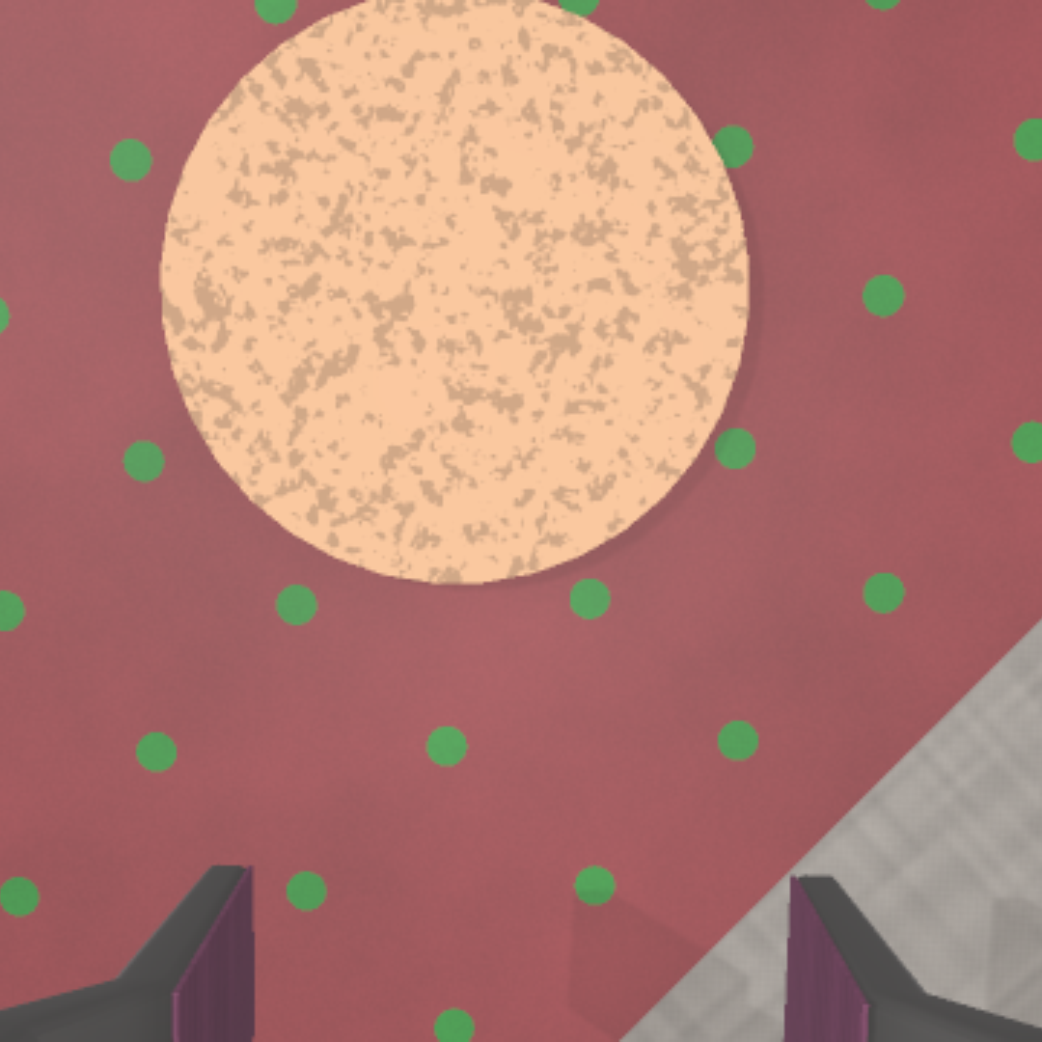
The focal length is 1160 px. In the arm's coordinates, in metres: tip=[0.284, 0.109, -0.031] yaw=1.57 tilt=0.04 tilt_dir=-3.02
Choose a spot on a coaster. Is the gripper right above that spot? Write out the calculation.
Coaster: pixel (455, 287)
Where the gripper would land: (524, 801)
Gap right in the picture ~ -0.013 m
Gap up in the picture ~ 0.083 m
Picture right, in the arm's axes = (cos(yaw), sin(yaw)) = (cos(1.57), sin(1.57)) = (0.001, 1.000)
Picture up, in the arm's axes = (-sin(yaw), cos(yaw)) = (-1.000, 0.001)
Move = gap right * picture right + gap up * picture up = -0.013 * (0.001, 1.000) + 0.083 * (-1.000, 0.001) = (-0.083, -0.013) m
Target = tip + move = (0.284, 0.109) + (-0.083, -0.013) = (0.201, 0.096) m
Length of the move = sqrt((-0.083)**2 + (-0.013)**2) = 0.084 m
Lined up (within 0.02 m)? 0.084 >= 0.02, so no
